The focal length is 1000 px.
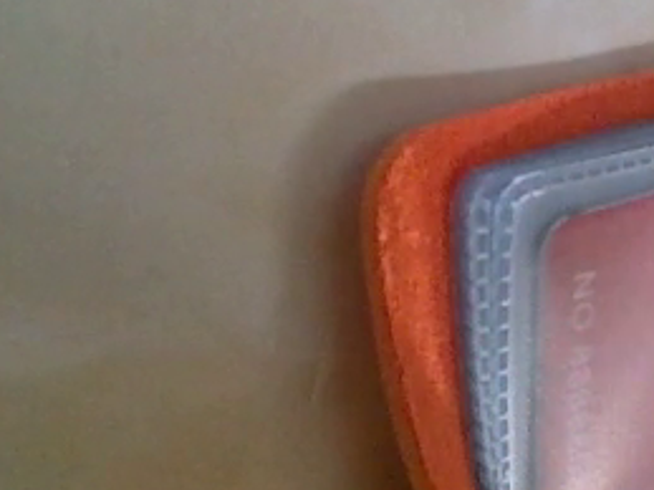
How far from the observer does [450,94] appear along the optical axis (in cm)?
8.3

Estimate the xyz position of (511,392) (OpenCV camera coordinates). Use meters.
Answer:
(0.016, 0.012, 0.083)

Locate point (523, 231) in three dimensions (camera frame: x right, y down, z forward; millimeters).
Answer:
(16, -1, 80)

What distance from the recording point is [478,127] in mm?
79

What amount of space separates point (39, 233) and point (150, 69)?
0.01 m

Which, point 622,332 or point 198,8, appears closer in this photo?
point 198,8

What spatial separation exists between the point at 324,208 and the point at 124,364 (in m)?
0.02

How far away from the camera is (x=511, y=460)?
0.08 meters

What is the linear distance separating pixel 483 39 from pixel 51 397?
0.145ft

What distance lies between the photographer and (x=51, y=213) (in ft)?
0.21

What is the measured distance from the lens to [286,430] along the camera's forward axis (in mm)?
81

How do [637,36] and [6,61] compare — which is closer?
[6,61]

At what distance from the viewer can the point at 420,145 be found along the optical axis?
7.6 centimetres

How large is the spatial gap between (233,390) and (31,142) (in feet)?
0.08

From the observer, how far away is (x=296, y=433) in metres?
0.08

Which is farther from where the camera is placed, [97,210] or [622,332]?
[622,332]

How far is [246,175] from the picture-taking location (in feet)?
0.24

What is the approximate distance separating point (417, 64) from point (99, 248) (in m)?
0.03

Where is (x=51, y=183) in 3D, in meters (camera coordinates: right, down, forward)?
(-0.017, -0.004, 0.064)

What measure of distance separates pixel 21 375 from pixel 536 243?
1.58 inches

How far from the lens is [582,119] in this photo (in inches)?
3.43
